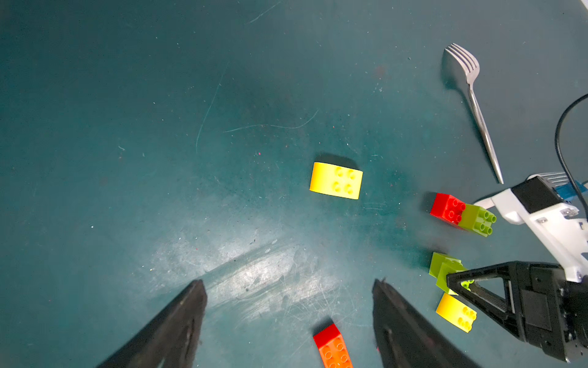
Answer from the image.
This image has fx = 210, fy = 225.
Q: how far are the fingertips from the metal fork located at (468, 62)?
~36.5 centimetres.

Is the yellow rounded brick located at (335, 180) located on the left relative to the gripper in this image? Return a boolean.
False

In the approach direction, what's the distance between the fingertips and the yellow rounded brick located at (335, 180)?
~14.3 centimetres.

